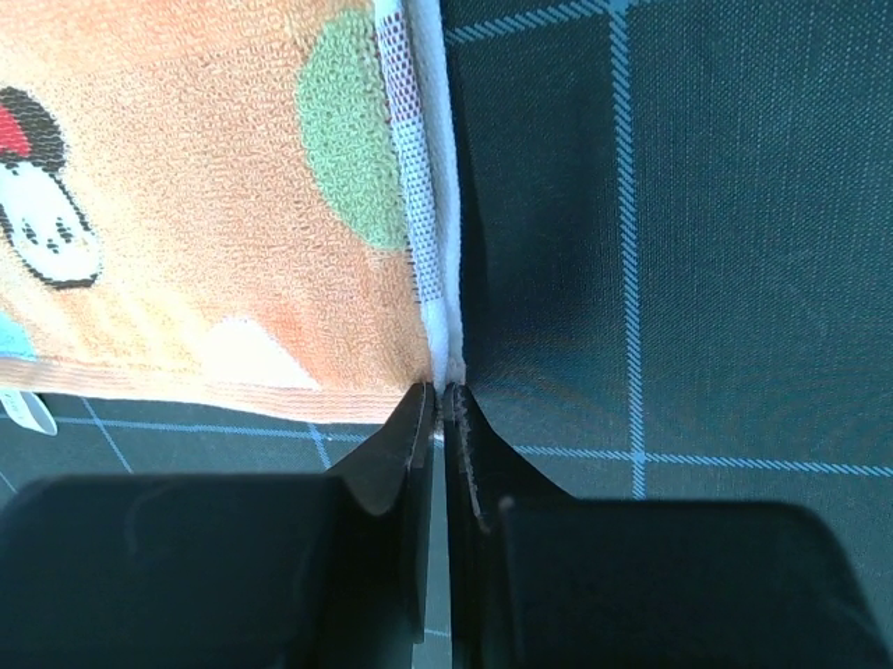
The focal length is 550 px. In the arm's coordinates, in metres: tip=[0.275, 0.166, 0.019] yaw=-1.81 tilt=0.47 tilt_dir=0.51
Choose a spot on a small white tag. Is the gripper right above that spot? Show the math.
Small white tag: pixel (25, 407)
Going straight down, the gripper lands at: (438, 399)
Offset right in the image ≈ -0.189 m
Offset up in the image ≈ -0.054 m
Image right, in the arm's axes = (cos(yaw), sin(yaw)) = (cos(-1.81), sin(-1.81)) = (-0.237, -0.972)
Image up, in the arm's axes = (-sin(yaw), cos(yaw)) = (0.972, -0.237)
Move = offset right · image right + offset up · image up = -0.189 · (-0.237, -0.972) + (-0.054) · (0.972, -0.237) = (-0.008, 0.197) m
Goal = tip + move = (0.275, 0.166) + (-0.008, 0.197) = (0.267, 0.363) m
Distance to move = √((-0.008)² + 0.197²) = 0.197 m
Lined up (within 0.02 m)? 0.197 ≥ 0.02, so no
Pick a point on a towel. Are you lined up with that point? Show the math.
Towel: pixel (225, 222)
Going straight down, the gripper lands at: (438, 399)
Offset right in the image ≈ -0.059 m
Offset up in the image ≈ 0.044 m
Image right, in the arm's axes = (cos(yaw), sin(yaw)) = (cos(-1.81), sin(-1.81)) = (-0.237, -0.972)
Image up, in the arm's axes = (-sin(yaw), cos(yaw)) = (0.972, -0.237)
Move = offset right · image right + offset up · image up = -0.059 · (-0.237, -0.972) + 0.044 · (0.972, -0.237) = (0.057, 0.047) m
Goal = tip + move = (0.275, 0.166) + (0.057, 0.047) = (0.332, 0.213) m
Distance to move = √(0.057² + 0.047²) = 0.074 m
Lined up (within 0.02 m)? 0.074 ≥ 0.02, so no
